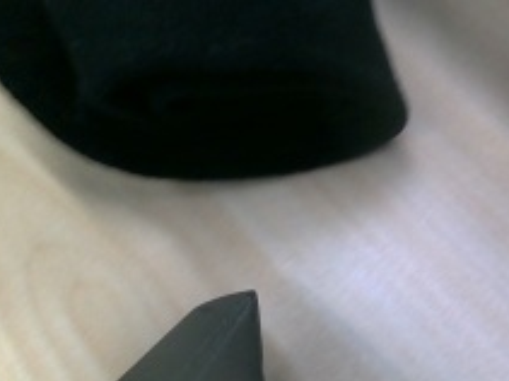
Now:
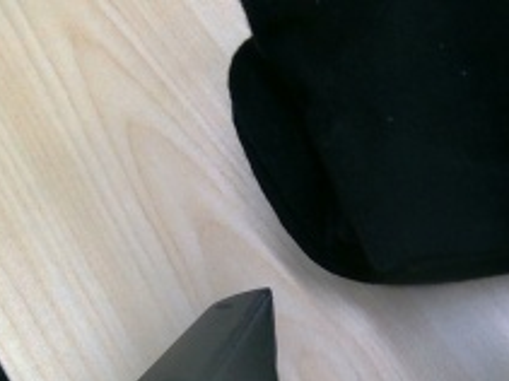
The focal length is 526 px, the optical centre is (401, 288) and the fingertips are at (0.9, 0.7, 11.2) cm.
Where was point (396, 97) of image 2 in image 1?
out of view
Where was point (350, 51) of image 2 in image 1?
out of view
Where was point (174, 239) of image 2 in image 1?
out of view
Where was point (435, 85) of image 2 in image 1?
out of view
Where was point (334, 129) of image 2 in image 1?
out of view
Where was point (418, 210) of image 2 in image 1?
[150, 20]
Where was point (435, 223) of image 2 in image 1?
[173, 33]
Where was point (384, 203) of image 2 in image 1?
[103, 14]
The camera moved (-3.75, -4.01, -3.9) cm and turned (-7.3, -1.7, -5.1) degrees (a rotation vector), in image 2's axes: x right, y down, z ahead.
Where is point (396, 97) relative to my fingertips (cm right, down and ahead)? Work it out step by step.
Same point in image 1: out of view, so can't triangulate
Depth ≈ 12.6 cm
Right of the camera = (x − centre x) × depth ÷ focal length = (396 − 401) × 12.6 ÷ 526 = -0.1 cm
Down from the camera = (y − centre y) × depth ÷ focal length = (97 − 288) × 12.6 ÷ 526 = -4.6 cm
Offset = (right, down, depth) − fingertips = (-0.1, -4.6, 12.6) − (0.9, 0.7, 11.2) = (-1.0, -5.3, 1.4) cm
Is that point where the fingertips would close? no
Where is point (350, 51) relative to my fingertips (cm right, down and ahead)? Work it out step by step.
Same point in image 1: out of view, so can't triangulate
Depth ≈ 12.9 cm
Right of the camera = (x − centre x) × depth ÷ focal length = (350 − 401) × 12.9 ÷ 526 = -1.3 cm
Down from the camera = (y − centre y) × depth ÷ focal length = (51 − 288) × 12.9 ÷ 526 = -5.8 cm
Offset = (right, down, depth) − fingertips = (-1.3, -5.8, 12.9) − (0.9, 0.7, 11.2) = (-2.2, -6.5, 1.7) cm
Is that point where the fingertips would close? no
